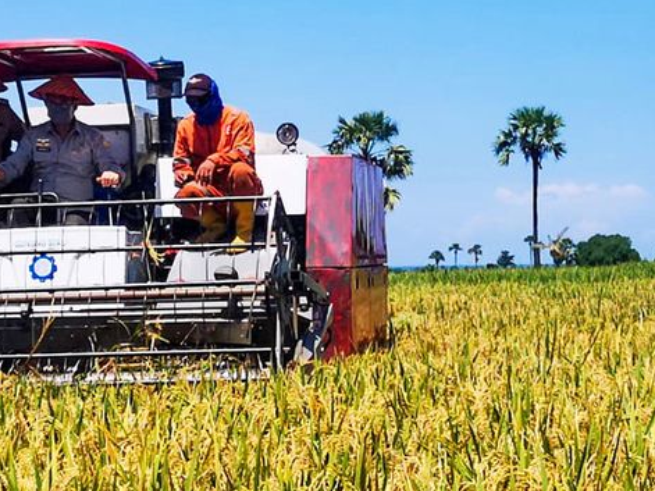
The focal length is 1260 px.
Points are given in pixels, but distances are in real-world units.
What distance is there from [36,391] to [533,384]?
8.37ft

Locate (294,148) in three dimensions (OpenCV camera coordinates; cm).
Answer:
(-26, -77, 988)

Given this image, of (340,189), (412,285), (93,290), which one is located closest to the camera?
(93,290)

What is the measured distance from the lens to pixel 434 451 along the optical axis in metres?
4.68

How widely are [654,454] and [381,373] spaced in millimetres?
2596

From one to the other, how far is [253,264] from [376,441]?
12.0ft

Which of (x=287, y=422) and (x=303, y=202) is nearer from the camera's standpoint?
(x=287, y=422)

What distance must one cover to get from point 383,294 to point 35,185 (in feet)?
9.99

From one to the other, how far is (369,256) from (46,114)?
2872 millimetres

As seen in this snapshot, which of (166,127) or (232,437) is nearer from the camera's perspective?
(232,437)

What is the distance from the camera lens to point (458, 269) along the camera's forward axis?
42.5m

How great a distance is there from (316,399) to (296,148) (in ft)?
15.5

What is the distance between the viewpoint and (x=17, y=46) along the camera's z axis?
847 centimetres

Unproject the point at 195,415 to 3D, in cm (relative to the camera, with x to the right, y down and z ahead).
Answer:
(-56, 72, 531)

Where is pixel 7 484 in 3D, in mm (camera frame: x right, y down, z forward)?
(-1040, 778, 4061)

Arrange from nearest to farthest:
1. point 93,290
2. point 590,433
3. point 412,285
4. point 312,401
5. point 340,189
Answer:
1. point 590,433
2. point 312,401
3. point 93,290
4. point 340,189
5. point 412,285

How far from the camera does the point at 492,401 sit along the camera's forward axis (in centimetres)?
559

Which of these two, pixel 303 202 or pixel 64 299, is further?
pixel 303 202

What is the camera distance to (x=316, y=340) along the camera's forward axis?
7.71m

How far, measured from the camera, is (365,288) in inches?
365

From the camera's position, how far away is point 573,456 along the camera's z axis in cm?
454

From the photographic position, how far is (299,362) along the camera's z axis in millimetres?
7409

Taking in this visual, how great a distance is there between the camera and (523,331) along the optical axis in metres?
11.0
